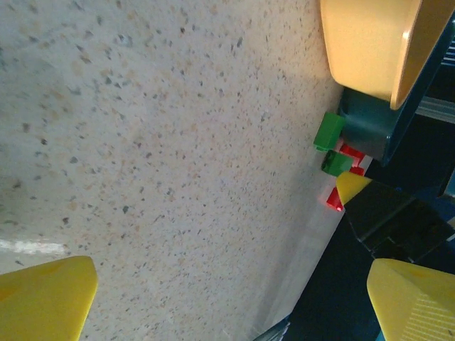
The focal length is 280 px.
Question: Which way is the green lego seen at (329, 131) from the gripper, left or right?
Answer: right

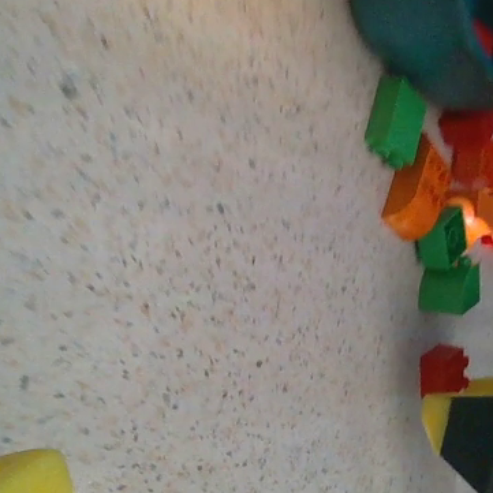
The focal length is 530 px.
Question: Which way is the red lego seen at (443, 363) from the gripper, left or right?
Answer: right

